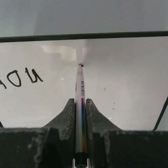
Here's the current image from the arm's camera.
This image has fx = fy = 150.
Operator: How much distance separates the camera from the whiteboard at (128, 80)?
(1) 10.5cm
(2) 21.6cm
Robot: (2)
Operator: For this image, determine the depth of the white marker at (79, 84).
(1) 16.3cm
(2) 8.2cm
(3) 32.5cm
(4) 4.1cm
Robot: (1)
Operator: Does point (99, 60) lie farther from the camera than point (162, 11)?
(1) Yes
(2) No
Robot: (2)
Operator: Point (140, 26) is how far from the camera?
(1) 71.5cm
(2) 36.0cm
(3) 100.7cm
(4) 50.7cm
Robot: (2)
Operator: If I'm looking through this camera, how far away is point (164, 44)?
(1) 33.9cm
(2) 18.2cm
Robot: (2)
